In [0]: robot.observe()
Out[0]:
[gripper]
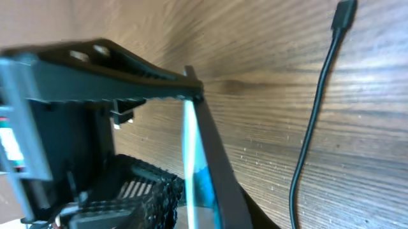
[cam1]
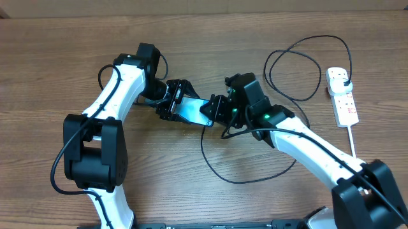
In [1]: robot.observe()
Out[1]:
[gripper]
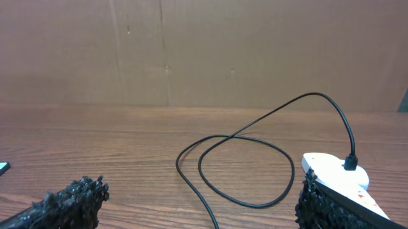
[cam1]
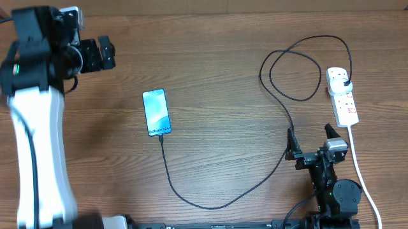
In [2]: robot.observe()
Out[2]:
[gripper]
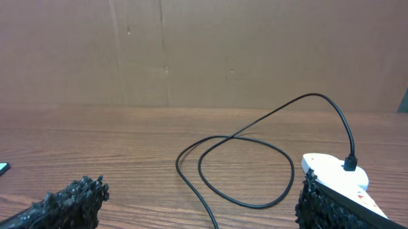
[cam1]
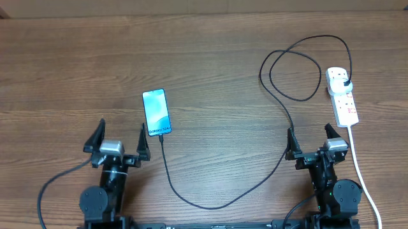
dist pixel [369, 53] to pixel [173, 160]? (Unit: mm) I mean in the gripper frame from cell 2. 573
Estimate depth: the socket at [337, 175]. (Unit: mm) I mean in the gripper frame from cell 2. 285
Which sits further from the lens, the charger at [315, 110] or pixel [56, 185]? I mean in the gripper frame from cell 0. charger at [315, 110]
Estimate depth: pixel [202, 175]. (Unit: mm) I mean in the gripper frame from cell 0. 83
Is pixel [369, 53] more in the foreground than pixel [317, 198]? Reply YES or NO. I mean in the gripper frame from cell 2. NO.
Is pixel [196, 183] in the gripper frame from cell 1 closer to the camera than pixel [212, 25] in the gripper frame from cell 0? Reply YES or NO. NO.
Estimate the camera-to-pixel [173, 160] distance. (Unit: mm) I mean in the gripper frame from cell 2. 413
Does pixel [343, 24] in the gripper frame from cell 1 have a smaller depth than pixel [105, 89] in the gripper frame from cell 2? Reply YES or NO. YES.
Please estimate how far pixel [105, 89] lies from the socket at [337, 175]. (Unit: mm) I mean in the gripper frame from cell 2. 645
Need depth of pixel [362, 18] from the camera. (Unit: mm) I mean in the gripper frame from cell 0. 145
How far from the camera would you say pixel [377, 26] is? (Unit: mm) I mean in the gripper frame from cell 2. 512
